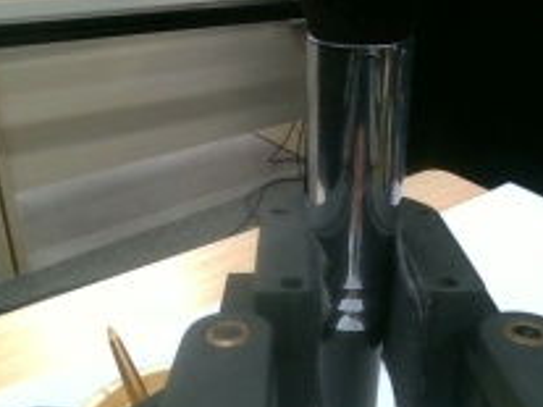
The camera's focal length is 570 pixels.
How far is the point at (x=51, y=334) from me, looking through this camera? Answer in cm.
~42.5cm
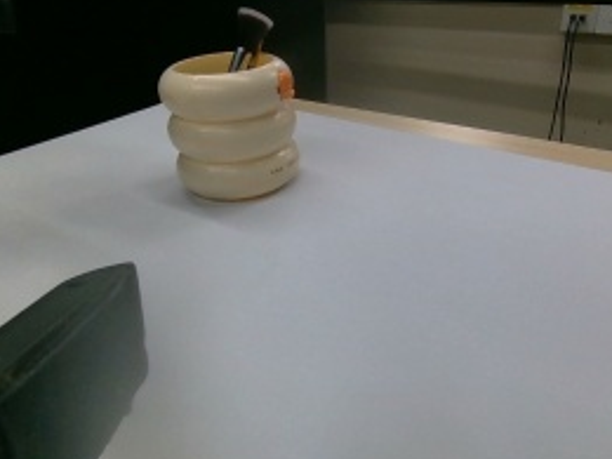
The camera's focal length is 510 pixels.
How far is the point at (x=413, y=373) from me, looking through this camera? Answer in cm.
~23.7cm
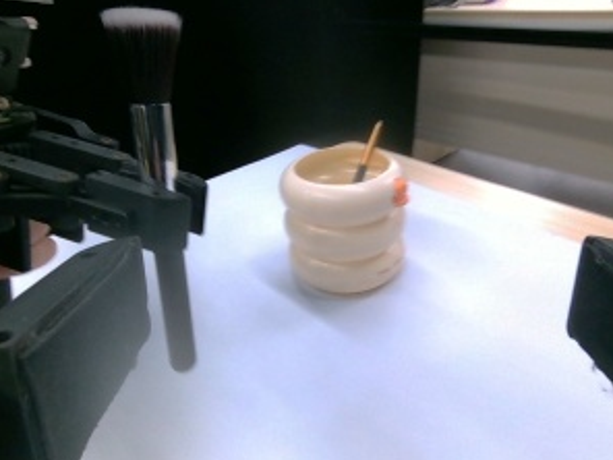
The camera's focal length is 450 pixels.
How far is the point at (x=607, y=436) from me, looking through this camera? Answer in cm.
~24.5cm
